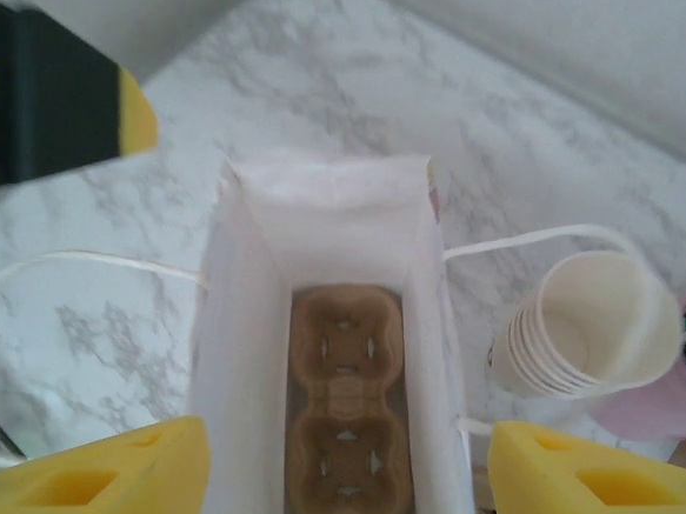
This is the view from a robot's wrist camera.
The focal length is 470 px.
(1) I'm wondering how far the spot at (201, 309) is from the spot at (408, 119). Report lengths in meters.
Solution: 0.439 meters
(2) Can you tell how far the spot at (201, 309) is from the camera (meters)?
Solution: 0.224 meters
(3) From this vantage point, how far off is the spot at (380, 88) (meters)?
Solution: 0.606 meters
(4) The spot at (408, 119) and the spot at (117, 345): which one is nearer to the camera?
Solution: the spot at (117, 345)
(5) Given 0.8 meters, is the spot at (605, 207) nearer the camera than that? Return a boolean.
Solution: true
